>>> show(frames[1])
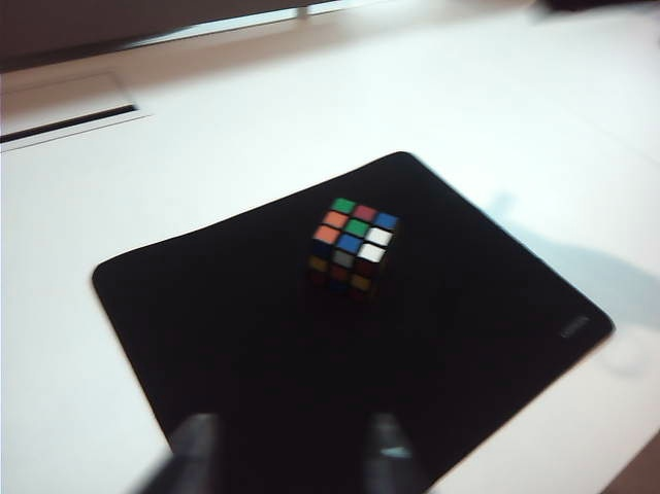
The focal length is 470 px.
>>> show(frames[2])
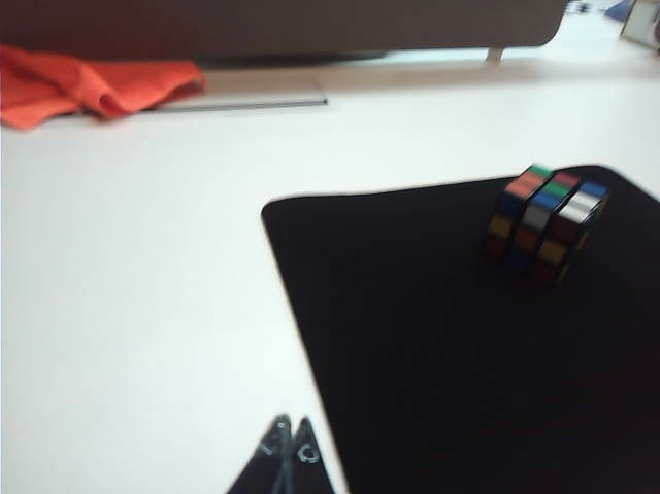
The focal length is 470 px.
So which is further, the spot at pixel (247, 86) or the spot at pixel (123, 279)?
spot at pixel (247, 86)

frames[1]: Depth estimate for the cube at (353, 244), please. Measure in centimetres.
36.7

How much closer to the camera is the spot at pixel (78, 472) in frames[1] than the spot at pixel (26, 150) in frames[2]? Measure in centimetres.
14.8

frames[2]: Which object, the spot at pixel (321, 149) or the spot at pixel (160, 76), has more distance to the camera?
spot at pixel (160, 76)

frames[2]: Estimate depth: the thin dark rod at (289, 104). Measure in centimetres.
57.0

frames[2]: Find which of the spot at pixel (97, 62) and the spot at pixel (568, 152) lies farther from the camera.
spot at pixel (97, 62)

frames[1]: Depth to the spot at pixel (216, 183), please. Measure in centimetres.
48.1

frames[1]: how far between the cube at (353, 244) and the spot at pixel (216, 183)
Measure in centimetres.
18.9

